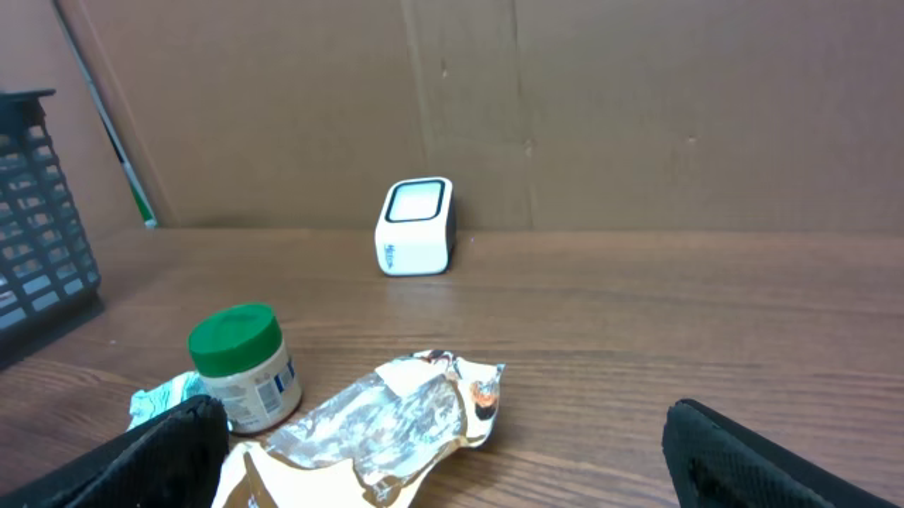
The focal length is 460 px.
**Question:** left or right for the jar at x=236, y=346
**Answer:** left

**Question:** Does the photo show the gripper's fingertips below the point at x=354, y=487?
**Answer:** no

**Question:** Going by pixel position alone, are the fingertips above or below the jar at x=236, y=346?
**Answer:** below

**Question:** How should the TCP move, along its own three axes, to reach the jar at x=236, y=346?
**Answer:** left 0.153 m, down 0.126 m, forward 0.197 m

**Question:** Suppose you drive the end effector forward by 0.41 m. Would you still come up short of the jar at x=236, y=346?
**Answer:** no

